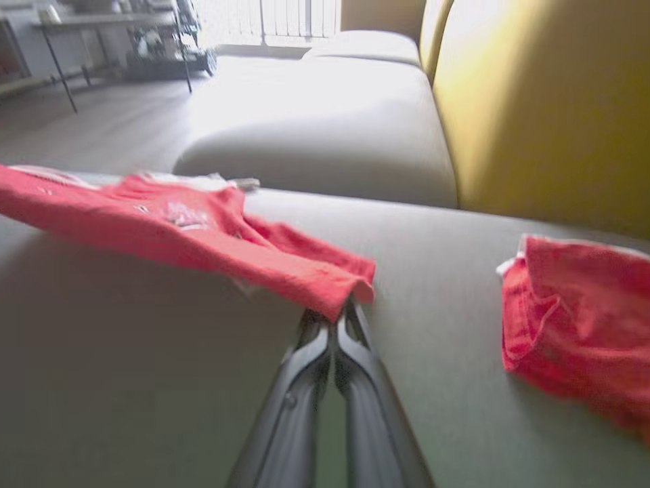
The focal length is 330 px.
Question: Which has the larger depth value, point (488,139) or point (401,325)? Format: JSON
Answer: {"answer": "point (488,139)"}

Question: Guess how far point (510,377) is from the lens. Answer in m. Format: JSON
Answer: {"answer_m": 0.240}

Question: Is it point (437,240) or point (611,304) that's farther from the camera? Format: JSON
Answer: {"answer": "point (437,240)"}

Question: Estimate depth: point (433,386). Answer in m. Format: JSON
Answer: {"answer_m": 0.234}

